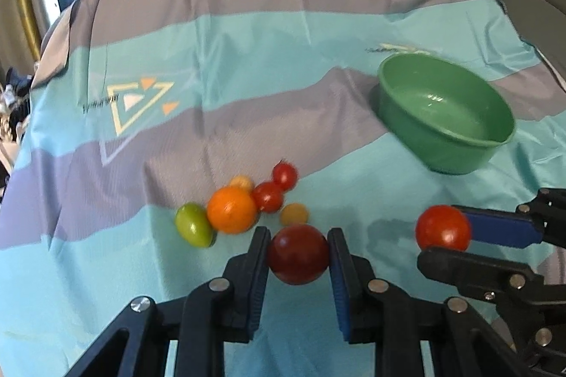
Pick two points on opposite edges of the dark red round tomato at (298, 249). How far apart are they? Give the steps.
Actual span ≈ 2.6 cm
Endpoints: (298, 224), (298, 285)
Apparent span = 285 - 224 = 61 px
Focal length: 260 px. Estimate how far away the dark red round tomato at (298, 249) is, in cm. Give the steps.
Depth = focal length * actual span / apparent span = 260 * 2.6 / 61 = 11.1 cm
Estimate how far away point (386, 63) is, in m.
0.33
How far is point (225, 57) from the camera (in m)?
0.43
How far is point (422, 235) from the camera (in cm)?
11.1
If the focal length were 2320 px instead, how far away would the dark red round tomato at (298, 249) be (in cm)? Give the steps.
Depth = focal length * actual span / apparent span = 2320 * 2.6 / 61 = 98.9 cm
